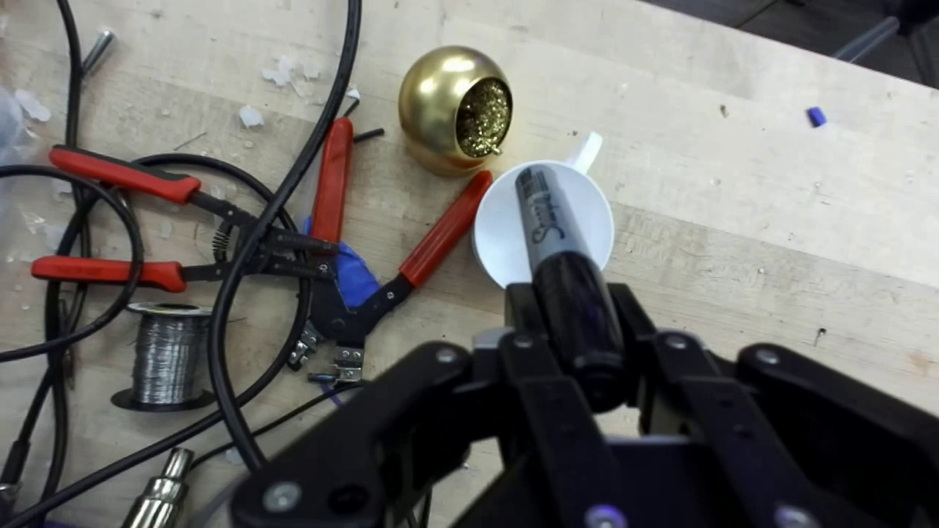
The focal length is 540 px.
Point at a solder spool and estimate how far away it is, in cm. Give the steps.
Location: (164, 391)
Opposite edges: (162, 303), (162, 411)
Size in the image = 411 - 303 = 108 px
Physical size ≈ 6.1 cm
Depth = focal length × physical size / size in the image = 540 × 6.1 / 108 = 30.5 cm
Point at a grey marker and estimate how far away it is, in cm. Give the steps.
Location: (552, 233)
Opposite edges: (522, 222), (570, 208)
Size in the image = √((570 - 522)² + (222 - 208)²) = 50 px
Physical size ≈ 1.8 cm
Depth = focal length × physical size / size in the image = 540 × 1.8 / 50 = 19.4 cm
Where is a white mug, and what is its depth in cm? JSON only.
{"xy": [500, 250], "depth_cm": 28.1}
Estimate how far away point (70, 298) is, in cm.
33.3
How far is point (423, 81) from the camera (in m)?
0.291
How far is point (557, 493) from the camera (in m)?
0.074
